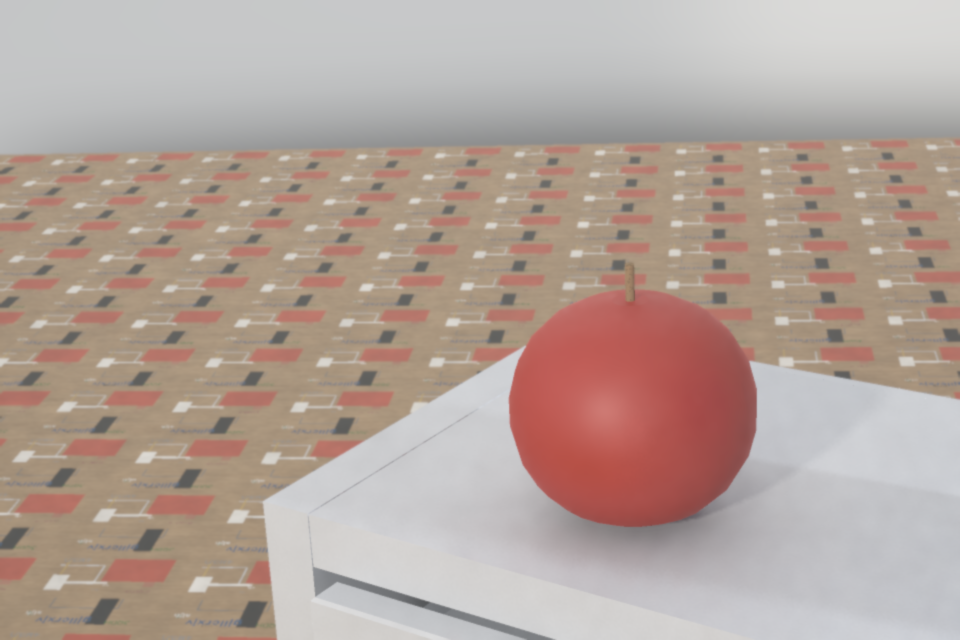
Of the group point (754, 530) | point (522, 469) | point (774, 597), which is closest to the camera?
point (774, 597)

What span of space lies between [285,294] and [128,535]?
1.170 metres

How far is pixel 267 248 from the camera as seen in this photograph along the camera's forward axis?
424.5 centimetres

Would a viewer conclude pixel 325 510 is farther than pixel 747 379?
Yes

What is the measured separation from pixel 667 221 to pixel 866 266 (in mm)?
576

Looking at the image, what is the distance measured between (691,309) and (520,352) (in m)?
0.146

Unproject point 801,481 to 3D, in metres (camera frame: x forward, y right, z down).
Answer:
(0.500, 0.092, 0.046)

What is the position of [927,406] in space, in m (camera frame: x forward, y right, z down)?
(0.545, 0.140, 0.027)

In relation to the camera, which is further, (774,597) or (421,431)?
(421,431)

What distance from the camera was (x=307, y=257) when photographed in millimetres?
4162

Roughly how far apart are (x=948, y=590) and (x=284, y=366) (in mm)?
3102

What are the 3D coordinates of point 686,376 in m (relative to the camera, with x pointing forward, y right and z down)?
(0.447, 0.053, 0.014)

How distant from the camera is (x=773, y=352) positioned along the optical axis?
11.268 feet

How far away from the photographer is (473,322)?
3.682m

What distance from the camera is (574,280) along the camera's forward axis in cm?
390.4

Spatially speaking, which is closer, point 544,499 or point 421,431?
point 544,499

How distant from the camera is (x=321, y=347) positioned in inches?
141.25

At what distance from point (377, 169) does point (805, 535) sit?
4460 millimetres

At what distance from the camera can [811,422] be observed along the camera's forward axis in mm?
538

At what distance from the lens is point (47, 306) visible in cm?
392.0

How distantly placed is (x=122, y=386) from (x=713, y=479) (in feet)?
10.111

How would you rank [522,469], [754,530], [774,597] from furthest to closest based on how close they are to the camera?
1. [522,469]
2. [754,530]
3. [774,597]

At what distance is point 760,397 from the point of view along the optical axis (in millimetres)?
559
